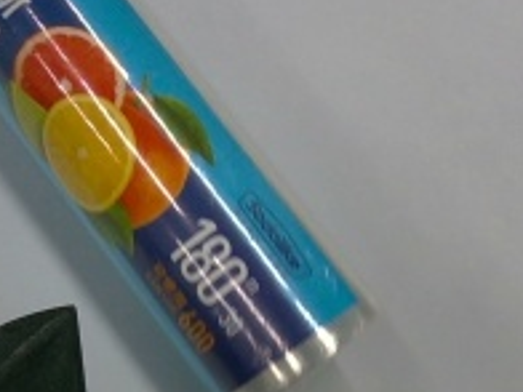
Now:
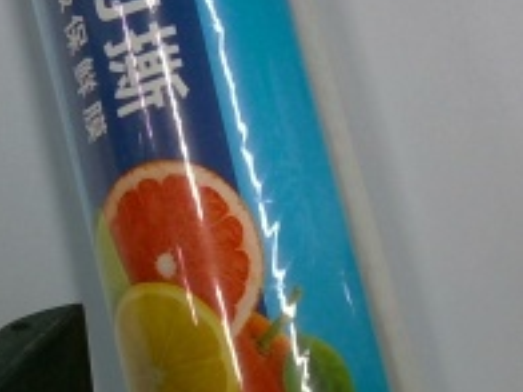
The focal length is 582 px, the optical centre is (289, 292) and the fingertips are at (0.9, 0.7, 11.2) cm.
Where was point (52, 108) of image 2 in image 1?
out of view
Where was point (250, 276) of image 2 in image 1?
[116, 73]
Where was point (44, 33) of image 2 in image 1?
out of view
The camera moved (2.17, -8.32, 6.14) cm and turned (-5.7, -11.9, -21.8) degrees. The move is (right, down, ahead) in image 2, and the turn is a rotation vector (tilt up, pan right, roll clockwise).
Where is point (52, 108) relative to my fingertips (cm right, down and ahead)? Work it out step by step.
Same point in image 1: out of view, so can't triangulate
Depth ≈ 15.1 cm
Right of the camera = (x - centre x) * depth / focal length = (52 - 289) * 15.1 / 582 = -6.1 cm
Down from the camera = (y - centre y) * depth / focal length = (108 - 292) * 15.1 / 582 = -4.8 cm
Offset = (right, down, depth) - fingertips = (-6.1, -4.8, 15.1) - (0.9, 0.7, 11.2) = (-7.0, -5.5, 3.9) cm
Between the fingers? no
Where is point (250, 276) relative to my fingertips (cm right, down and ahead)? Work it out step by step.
Same point in image 1: (116, 73)
Lens distortion: small
Corrected for the turn = (116, 73) rotated by (5.7, 11.9, 21.8) degrees = (339, -16)
Shift in y = -16 - 276 = -292 px
Pixels from centre = -16 - 292 = -308 px
Depth = (focal length * move down - pixels from centre * move ahead) / shift = (582 * (-8.32) - (-308) * 6.14) / (-292) = (-4842.24 - (-1891.12)) / (-292) = -2951.12 / (-292) = 10.1 cm
Right of the camera = (x - centre x) * depth / focal length = (250 - 289) * 10.1 / 582 = -0.7 cm
Down from the camera = (y - centre y) * depth / focal length = (276 - 292) * 10.1 / 582 = -0.3 cm
Offset = (right, down, depth) - fingertips = (-0.7, -0.3, 10.1) - (0.9, 0.7, 11.2) = (-1.6, -1.0, -1.1) cm
Between the fingers? maybe
